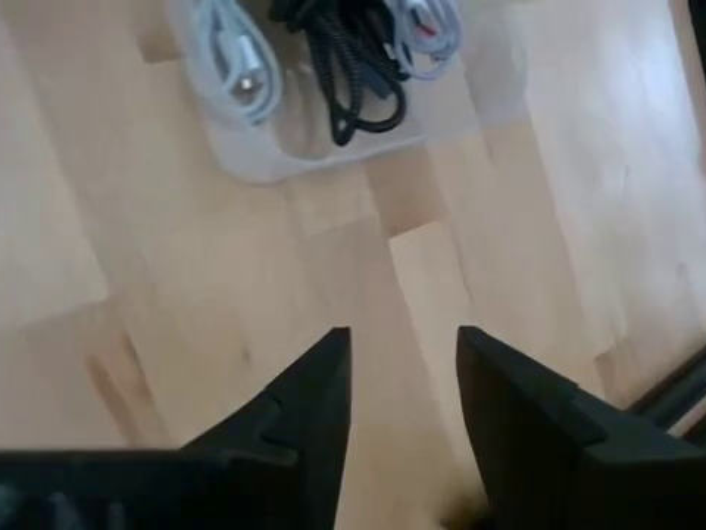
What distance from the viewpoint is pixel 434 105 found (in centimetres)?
28.8

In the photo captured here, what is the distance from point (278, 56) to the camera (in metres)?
0.24

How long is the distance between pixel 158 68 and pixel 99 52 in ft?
0.08

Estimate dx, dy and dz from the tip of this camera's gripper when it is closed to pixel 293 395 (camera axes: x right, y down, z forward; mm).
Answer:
(-22, 1, -39)

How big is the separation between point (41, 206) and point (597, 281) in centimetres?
34.7

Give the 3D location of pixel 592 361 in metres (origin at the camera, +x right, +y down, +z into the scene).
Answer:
(0.176, 0.071, 0.344)

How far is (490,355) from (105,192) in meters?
0.19

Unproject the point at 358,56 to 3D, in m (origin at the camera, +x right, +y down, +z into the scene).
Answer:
(0.003, -0.104, 0.238)

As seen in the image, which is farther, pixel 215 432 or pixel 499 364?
pixel 499 364

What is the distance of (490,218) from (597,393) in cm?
15.9

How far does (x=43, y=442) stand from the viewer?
0.20 m

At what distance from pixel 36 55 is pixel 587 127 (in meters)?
0.34

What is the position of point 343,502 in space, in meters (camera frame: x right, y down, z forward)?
(-0.005, 0.127, 0.254)

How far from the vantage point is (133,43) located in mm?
215

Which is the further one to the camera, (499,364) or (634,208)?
(634,208)

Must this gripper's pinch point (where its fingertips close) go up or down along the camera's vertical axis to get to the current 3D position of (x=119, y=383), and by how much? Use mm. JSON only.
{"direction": "down", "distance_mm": 33}

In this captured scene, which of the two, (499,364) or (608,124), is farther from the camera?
(608,124)

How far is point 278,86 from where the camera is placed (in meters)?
0.23

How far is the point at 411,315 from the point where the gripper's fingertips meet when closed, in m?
0.17

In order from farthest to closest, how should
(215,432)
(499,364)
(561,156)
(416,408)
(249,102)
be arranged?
(561,156)
(416,408)
(249,102)
(499,364)
(215,432)

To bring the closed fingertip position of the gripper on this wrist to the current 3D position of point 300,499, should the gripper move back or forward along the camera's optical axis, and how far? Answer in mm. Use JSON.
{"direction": "back", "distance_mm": 54}

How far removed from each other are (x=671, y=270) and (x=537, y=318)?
6.31 inches

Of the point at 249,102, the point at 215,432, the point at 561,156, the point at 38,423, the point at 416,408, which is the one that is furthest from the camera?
the point at 561,156

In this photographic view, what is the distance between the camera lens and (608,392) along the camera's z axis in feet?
1.15

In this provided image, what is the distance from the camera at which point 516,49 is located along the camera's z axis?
320mm

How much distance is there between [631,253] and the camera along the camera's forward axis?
36.7cm

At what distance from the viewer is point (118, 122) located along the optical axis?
0.695ft
